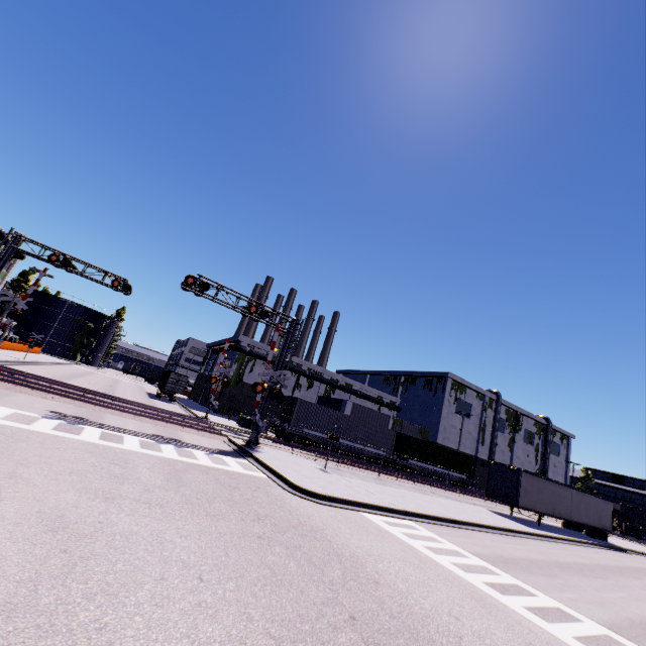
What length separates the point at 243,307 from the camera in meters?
21.9

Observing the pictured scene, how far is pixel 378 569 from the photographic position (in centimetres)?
743

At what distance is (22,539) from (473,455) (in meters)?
59.0

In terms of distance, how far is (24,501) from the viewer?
5.64 metres

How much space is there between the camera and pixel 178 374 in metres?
40.1

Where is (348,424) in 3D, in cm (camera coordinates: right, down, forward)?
(252, 991, 3156)

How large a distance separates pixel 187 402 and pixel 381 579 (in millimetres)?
45573

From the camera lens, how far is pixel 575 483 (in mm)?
63781

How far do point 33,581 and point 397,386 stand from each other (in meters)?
58.5

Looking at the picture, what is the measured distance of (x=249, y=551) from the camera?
6.36 metres

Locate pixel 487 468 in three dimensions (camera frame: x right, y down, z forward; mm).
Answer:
(27374, 24342, 53906)

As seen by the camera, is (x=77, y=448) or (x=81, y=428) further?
(x=81, y=428)

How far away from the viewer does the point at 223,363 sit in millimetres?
50375

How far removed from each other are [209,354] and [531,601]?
59482 millimetres

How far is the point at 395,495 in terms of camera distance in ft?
59.2

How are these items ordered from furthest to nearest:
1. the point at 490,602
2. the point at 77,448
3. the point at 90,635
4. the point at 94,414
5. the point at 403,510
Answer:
the point at 94,414 → the point at 403,510 → the point at 77,448 → the point at 490,602 → the point at 90,635

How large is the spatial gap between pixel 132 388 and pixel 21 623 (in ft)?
160

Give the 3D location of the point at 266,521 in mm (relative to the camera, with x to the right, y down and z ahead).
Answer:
(-1450, 5133, 8359)

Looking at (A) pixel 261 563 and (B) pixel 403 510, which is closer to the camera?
(A) pixel 261 563

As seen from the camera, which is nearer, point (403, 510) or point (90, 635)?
point (90, 635)

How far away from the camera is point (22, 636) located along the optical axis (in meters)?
3.11

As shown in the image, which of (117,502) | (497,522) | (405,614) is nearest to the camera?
(405,614)

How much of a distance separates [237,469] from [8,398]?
1016cm
